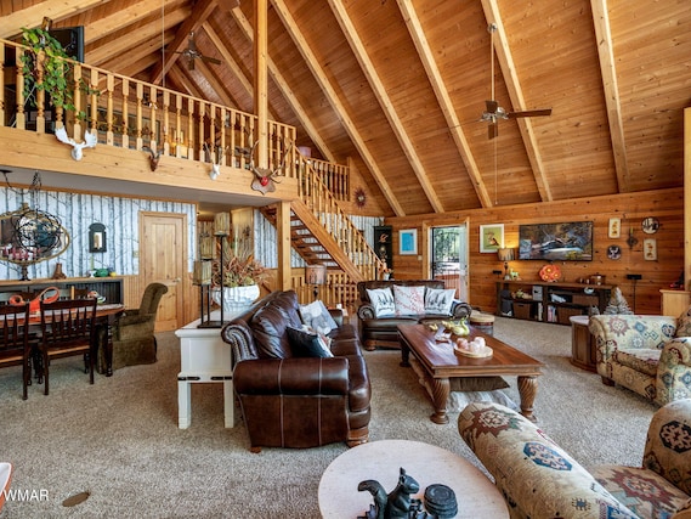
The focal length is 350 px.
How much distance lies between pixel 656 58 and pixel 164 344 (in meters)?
7.78

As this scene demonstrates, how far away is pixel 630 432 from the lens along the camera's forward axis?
8.48 feet

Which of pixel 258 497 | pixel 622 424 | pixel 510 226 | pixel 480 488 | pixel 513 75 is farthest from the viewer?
pixel 510 226

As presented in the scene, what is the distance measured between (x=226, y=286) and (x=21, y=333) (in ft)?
7.87

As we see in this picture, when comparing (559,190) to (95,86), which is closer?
(95,86)

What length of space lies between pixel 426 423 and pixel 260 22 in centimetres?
570

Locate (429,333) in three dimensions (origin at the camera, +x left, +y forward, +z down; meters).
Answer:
(-0.91, 3.76, 0.80)

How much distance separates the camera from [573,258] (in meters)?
6.51

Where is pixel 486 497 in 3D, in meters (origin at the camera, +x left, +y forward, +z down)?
(-0.48, 1.18, 0.81)

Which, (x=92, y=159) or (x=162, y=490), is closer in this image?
(x=162, y=490)

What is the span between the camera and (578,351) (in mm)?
4035

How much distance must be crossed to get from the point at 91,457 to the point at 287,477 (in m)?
1.36

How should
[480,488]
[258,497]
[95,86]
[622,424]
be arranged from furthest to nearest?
[95,86] > [622,424] > [258,497] > [480,488]

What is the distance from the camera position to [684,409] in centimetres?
143

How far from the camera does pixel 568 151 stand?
19.2 ft

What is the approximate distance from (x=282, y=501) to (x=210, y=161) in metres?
4.14

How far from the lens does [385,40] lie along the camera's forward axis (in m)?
5.70

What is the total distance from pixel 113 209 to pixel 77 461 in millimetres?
4616

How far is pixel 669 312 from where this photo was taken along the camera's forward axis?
5038mm

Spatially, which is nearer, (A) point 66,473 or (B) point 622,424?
(A) point 66,473

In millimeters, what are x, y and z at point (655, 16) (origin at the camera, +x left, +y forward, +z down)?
(-3675, 4170, -2886)

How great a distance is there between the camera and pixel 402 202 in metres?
8.76

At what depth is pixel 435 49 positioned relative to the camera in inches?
216
